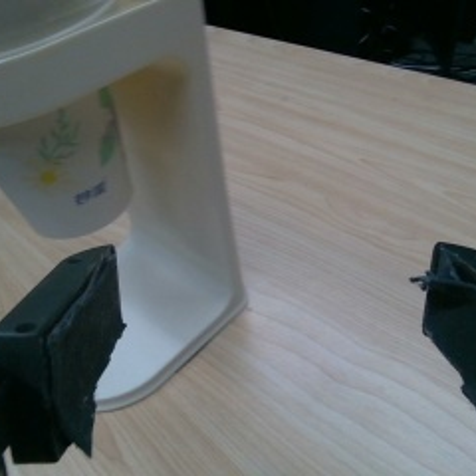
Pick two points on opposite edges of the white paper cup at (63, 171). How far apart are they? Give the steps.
Physical size ≈ 4.9 cm
Endpoints: (5, 191), (122, 152)
Size in the image = √((122 − 5)² + (191 − 152)²) = 123 px
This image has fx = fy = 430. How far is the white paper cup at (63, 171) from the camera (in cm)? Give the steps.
Depth = focal length × physical size / size in the image = 430 × 4.9 / 123 = 17.1 cm
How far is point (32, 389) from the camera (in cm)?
6.4
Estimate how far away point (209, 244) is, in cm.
24.7
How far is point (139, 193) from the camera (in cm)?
27.2
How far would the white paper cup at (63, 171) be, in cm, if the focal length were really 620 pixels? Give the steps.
Depth = focal length × physical size / size in the image = 620 × 4.9 / 123 = 24.7 cm
